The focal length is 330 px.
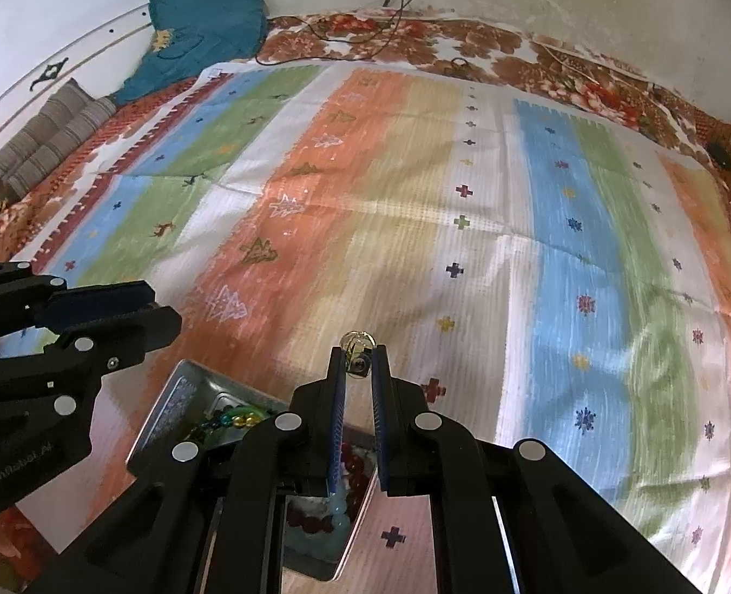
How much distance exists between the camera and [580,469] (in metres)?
0.196

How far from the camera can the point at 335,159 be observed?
393mm

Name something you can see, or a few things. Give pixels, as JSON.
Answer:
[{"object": "small gold ring", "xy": [358, 346]}, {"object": "pale blue bracelet", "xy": [343, 521]}]

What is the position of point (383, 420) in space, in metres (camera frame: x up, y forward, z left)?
(-0.032, 0.083, -0.005)

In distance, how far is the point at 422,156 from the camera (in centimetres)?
38.9

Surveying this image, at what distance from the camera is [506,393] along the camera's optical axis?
23.1 centimetres

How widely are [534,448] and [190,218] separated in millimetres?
390

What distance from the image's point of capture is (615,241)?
0.315 metres

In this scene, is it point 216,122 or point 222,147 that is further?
point 216,122

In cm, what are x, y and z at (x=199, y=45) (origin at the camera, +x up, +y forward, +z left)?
(63.8, 59.0, 42.7)

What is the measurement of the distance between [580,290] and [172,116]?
2.401 feet

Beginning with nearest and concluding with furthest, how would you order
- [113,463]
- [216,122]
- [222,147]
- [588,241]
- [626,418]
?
1. [113,463]
2. [626,418]
3. [588,241]
4. [222,147]
5. [216,122]

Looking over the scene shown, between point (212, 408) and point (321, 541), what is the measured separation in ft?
0.420

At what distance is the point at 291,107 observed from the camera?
0.469 metres

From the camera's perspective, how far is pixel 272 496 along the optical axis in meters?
0.057

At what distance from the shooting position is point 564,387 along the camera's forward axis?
23.5 cm

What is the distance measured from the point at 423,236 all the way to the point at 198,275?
0.225 m

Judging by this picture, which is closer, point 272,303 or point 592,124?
point 272,303
